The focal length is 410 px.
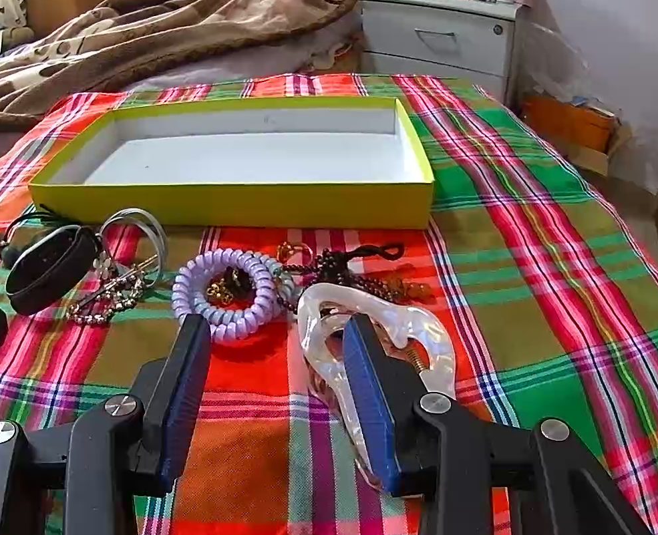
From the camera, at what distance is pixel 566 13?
95.4cm

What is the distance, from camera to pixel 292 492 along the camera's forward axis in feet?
0.437

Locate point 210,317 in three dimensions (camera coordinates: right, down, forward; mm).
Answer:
(-55, 24, 188)

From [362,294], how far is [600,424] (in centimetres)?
13.0

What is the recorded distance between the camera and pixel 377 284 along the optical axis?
0.215 m

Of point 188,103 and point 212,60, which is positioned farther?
point 212,60

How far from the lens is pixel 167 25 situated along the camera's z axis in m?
0.965

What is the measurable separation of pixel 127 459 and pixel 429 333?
108 millimetres

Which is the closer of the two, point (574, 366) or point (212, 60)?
point (574, 366)

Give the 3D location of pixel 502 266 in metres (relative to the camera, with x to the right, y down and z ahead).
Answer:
(0.103, 0.002, 0.228)

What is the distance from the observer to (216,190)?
0.228 m

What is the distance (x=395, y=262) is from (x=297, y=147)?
15.3 cm

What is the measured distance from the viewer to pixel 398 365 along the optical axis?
0.323 feet

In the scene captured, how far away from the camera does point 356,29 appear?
98.0cm

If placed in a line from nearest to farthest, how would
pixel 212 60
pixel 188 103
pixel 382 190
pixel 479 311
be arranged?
pixel 479 311 < pixel 382 190 < pixel 188 103 < pixel 212 60

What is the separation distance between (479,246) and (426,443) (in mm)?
185

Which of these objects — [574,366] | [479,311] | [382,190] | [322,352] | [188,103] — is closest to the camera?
[322,352]

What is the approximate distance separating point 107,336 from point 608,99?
1438mm

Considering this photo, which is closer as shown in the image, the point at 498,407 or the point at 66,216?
the point at 498,407

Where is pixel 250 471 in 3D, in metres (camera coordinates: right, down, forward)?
(-0.027, 0.076, 0.137)

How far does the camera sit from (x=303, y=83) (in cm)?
44.7

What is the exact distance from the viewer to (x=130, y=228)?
0.246 meters

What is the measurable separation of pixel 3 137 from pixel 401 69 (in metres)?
0.880
